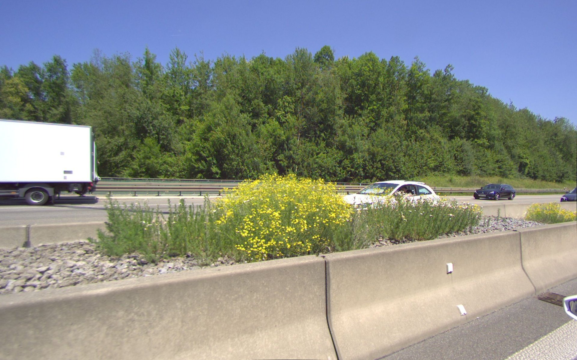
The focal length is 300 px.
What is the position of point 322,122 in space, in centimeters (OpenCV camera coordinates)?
(496, -896, 4588)

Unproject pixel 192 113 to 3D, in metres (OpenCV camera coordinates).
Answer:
(-16.04, -10.70, 48.23)

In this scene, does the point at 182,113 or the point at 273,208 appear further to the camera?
the point at 182,113

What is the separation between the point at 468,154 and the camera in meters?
50.2

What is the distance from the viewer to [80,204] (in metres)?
12.9

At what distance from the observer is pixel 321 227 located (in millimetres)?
3152

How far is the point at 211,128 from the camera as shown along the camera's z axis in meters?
29.0

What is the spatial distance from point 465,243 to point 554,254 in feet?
8.66

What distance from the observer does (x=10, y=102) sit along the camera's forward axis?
1688 inches

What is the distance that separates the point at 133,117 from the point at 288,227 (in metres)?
35.0

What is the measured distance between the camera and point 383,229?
13.5ft

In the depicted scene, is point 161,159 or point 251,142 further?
point 161,159

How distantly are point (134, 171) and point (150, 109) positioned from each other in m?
23.6

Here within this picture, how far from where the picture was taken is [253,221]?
338 centimetres

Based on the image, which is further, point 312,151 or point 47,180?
point 312,151

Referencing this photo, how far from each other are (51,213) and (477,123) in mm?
65351

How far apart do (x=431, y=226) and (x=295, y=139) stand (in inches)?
1397

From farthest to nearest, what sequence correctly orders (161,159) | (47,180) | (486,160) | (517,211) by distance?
1. (486,160)
2. (161,159)
3. (47,180)
4. (517,211)

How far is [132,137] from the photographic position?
14.5m

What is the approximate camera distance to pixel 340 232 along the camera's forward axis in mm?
3449

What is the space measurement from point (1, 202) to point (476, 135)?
67.2m

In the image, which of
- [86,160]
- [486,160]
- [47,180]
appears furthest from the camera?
[486,160]

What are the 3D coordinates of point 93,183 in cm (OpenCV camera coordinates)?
(-938, 5, 1409)
